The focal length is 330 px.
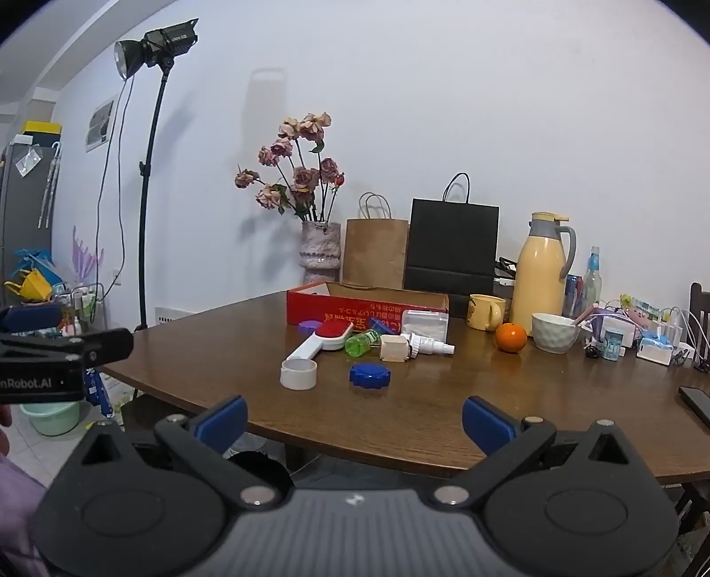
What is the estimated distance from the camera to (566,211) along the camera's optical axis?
33.03 inches

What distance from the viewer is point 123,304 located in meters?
1.507

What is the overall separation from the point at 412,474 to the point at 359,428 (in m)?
0.073

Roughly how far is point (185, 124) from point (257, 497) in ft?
5.436

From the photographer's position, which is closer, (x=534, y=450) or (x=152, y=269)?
(x=534, y=450)

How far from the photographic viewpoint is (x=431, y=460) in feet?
0.884

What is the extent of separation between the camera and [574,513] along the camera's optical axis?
0.139 feet

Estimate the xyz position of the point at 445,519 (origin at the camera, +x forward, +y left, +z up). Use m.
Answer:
(0.047, -0.015, -0.034)

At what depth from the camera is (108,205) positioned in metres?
1.431

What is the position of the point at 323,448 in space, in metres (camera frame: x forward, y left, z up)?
(0.290, 0.031, -0.120)

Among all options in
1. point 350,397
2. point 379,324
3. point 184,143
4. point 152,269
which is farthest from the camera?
point 152,269

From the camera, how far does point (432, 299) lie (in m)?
0.829

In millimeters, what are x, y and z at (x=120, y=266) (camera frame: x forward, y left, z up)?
(1464, 1306, 295)

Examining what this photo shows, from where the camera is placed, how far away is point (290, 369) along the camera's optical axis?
390mm

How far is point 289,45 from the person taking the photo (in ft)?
3.195

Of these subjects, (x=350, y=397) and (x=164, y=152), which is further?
(x=164, y=152)

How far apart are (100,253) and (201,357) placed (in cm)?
173.6

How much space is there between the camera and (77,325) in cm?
136.3

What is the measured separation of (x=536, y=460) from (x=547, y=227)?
792mm

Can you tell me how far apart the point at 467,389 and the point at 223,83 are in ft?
4.934

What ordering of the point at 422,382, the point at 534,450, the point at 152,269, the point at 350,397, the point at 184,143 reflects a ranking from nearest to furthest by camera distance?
the point at 534,450 → the point at 350,397 → the point at 422,382 → the point at 184,143 → the point at 152,269

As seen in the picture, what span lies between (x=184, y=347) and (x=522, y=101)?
116.0cm

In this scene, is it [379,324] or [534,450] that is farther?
[379,324]
